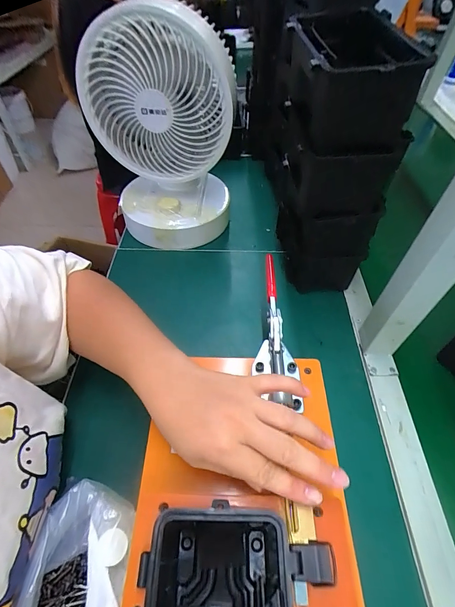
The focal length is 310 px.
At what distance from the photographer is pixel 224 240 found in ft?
1.932

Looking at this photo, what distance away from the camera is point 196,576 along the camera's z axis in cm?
26.9

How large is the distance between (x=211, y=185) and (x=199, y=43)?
255 millimetres

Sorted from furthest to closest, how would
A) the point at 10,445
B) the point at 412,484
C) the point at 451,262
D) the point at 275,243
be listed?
the point at 275,243 → the point at 412,484 → the point at 451,262 → the point at 10,445

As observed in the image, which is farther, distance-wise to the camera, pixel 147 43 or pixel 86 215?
pixel 86 215

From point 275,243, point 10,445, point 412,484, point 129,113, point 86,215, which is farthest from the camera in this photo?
point 86,215

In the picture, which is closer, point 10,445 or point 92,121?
point 10,445

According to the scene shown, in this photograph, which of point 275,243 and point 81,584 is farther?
point 275,243

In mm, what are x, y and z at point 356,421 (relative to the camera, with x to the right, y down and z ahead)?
(171, 157, 416)

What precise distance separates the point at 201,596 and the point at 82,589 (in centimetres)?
9.9

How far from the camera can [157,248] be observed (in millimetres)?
569

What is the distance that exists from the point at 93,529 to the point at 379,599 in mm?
327

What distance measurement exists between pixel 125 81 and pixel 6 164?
1.752 metres

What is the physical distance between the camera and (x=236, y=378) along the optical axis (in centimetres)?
27.2

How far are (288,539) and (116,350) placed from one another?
20.9 cm

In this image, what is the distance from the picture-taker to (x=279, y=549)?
22.4cm

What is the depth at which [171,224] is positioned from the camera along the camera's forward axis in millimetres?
537

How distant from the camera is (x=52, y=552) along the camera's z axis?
0.865 feet

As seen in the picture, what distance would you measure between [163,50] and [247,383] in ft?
1.289

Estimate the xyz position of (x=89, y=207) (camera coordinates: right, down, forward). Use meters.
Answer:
(-0.811, -0.563, 1.839)

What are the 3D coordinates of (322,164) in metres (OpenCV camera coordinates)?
(0.104, -0.152, 0.345)

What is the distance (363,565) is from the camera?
370 millimetres

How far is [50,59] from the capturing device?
6.024 ft
